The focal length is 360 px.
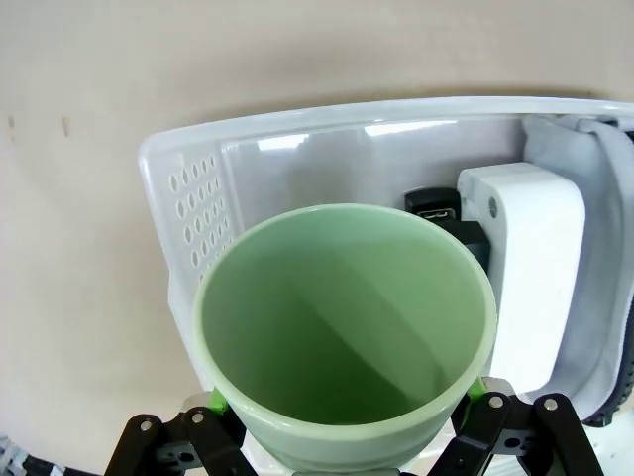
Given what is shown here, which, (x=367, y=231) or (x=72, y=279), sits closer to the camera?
(x=367, y=231)

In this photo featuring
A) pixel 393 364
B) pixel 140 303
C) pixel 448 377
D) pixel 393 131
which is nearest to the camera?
pixel 448 377

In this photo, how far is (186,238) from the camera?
152mm

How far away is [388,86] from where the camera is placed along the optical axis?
186 mm

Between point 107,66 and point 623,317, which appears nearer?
point 623,317

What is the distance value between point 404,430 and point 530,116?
0.183 m

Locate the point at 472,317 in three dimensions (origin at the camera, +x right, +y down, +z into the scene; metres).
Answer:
(0.043, 0.018, 0.097)

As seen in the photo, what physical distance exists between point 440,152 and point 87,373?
1.134 ft

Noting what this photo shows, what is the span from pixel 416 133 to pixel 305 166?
6.8 centimetres

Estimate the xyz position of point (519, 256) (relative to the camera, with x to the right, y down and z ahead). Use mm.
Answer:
(91, 1, 150)

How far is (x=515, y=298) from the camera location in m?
0.160

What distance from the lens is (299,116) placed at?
4.76 inches

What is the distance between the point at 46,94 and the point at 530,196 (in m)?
0.297

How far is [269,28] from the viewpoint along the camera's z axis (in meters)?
0.171

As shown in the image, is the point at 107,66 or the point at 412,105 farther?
the point at 107,66

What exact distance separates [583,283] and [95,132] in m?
0.304

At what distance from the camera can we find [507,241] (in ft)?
0.486

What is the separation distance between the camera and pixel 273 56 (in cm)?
17.8

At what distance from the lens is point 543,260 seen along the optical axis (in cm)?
15.0

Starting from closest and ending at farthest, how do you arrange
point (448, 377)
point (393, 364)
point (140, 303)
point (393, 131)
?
1. point (448, 377)
2. point (393, 364)
3. point (393, 131)
4. point (140, 303)

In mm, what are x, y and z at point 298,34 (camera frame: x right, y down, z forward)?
(-14, -122, 173)

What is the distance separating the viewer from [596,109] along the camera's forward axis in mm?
117

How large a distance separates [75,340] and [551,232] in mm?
354
